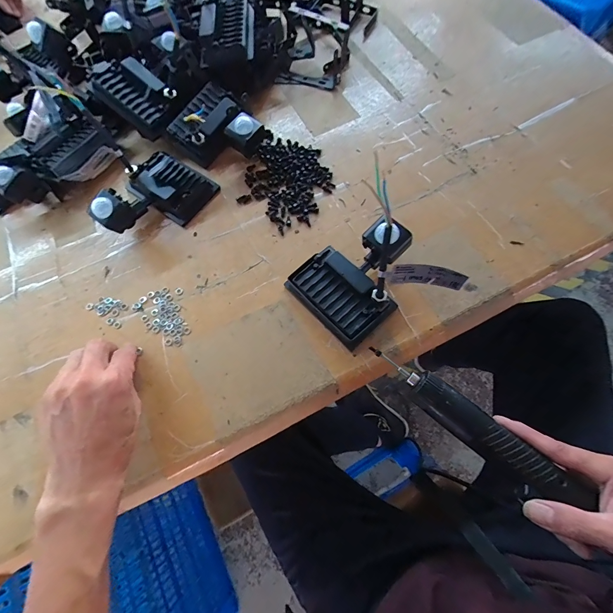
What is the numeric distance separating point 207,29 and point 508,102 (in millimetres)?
491

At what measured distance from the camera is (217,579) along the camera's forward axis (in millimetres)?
902

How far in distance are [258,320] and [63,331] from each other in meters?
0.229

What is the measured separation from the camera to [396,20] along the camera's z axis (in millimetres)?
515

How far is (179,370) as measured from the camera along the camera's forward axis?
0.354 metres

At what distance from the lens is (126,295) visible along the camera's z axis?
0.390m

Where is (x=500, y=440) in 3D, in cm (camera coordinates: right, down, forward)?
(17.2, 11.9, 29.1)

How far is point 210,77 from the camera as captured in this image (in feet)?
1.582

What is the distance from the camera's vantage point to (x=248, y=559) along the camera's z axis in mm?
953

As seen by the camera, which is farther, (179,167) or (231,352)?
(179,167)

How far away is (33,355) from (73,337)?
0.152 ft

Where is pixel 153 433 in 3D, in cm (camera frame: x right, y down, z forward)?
(-15.5, 12.9, 33.1)

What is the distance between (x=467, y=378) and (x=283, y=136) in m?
0.973

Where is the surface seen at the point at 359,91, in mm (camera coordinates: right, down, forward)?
(78, -315, 479)

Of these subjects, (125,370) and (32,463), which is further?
(32,463)

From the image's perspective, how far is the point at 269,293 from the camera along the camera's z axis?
14.84 inches

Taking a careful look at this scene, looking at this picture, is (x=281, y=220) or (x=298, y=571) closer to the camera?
(x=281, y=220)

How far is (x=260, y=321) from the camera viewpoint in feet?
1.207

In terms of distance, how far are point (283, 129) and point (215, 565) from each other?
110.5 cm

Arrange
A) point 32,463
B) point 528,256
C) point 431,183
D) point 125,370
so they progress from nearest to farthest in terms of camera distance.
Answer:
1. point 125,370
2. point 32,463
3. point 528,256
4. point 431,183

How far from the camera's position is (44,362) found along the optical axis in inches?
14.44

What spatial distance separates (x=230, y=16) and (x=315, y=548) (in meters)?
0.727

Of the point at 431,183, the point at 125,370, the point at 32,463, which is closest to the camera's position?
the point at 125,370
